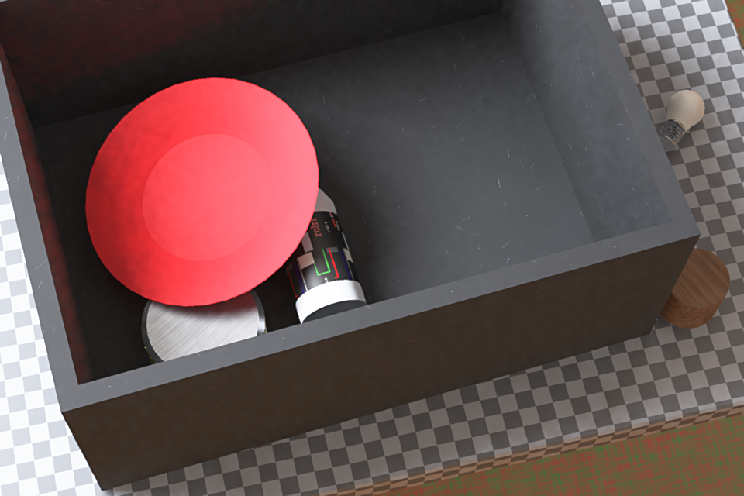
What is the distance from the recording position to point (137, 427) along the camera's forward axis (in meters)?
0.945

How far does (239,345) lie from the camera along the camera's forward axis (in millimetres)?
903

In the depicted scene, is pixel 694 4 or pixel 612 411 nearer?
pixel 612 411

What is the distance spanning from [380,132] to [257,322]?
0.631 feet

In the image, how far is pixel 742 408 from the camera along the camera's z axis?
3.564 ft

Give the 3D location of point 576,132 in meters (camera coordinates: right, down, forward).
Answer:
(0.146, -0.083, 1.092)

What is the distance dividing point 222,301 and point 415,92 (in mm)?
235

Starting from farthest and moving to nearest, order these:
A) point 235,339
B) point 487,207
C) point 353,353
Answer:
point 487,207, point 235,339, point 353,353

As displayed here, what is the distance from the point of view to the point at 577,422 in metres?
1.066

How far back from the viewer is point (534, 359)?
1.065 meters

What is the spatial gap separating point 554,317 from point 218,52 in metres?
0.329

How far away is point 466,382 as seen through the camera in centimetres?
106.6

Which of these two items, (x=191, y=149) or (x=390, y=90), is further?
(x=390, y=90)

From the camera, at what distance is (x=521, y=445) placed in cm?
105.8

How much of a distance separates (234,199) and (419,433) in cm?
20.9

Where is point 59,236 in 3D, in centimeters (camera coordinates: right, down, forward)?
(-22.7, -0.8, 110.9)

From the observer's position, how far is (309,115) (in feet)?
3.802

